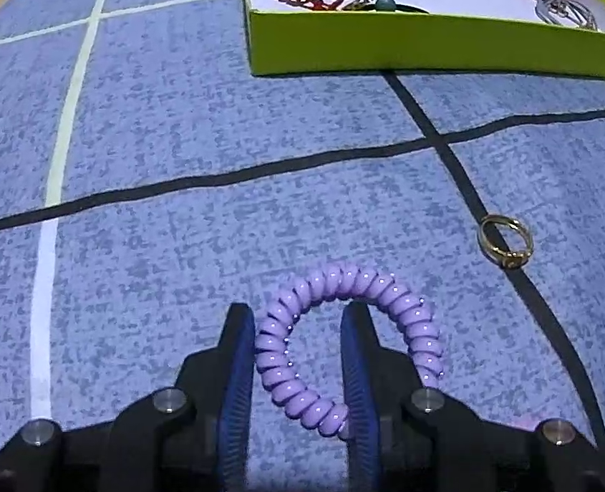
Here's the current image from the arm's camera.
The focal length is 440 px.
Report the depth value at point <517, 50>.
7.7in.
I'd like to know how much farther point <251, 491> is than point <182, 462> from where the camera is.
1.3in.
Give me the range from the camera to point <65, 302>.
5.0in.
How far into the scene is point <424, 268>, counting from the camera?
5.5in.
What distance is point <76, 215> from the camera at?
5.8in.
